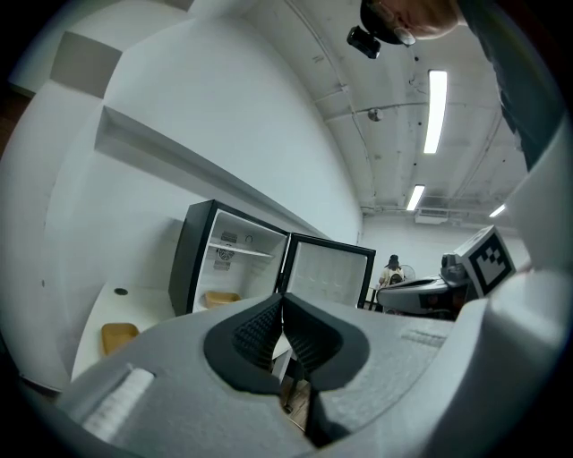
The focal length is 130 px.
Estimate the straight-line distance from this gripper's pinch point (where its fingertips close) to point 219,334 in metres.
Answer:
0.071

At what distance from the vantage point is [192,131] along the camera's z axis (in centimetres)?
49.4

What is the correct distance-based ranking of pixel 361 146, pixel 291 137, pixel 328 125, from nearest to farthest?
pixel 291 137 < pixel 328 125 < pixel 361 146

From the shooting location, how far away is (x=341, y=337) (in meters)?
0.050

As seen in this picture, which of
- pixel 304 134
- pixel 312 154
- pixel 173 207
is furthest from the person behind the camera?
pixel 312 154

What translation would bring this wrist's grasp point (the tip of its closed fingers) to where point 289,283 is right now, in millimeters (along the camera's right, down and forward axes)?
(10, 212, 502)

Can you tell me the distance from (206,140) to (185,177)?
0.772 feet

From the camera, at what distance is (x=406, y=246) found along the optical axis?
3537mm

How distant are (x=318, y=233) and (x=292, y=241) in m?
1.208

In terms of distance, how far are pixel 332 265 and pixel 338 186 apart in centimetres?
193.3

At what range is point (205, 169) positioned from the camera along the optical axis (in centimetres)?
68.0

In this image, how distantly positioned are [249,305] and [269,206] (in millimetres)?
1079

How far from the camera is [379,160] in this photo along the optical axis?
2379mm

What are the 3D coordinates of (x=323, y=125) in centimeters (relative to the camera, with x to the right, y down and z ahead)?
(55.4, -149.6, 166.8)

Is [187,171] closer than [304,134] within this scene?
Yes

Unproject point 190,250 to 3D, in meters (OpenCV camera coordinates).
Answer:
(-0.327, 0.081, 0.402)

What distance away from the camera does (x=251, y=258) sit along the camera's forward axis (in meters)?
0.775

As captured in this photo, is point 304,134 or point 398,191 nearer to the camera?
point 304,134

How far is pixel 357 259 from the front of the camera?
0.589 m

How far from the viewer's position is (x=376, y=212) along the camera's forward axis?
426.7 cm

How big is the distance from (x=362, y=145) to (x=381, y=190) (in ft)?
6.560

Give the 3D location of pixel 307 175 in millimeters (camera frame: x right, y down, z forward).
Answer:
(225, -538, 1342)

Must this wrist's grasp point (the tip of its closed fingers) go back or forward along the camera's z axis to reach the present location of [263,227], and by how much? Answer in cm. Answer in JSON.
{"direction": "forward", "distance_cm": 45.1}

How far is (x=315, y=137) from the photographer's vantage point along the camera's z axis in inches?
57.51

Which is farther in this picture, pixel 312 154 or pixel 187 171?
pixel 312 154

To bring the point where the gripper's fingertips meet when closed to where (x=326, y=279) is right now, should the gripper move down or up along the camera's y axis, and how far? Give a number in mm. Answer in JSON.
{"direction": "down", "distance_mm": 195}

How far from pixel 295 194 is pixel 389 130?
219.8 cm
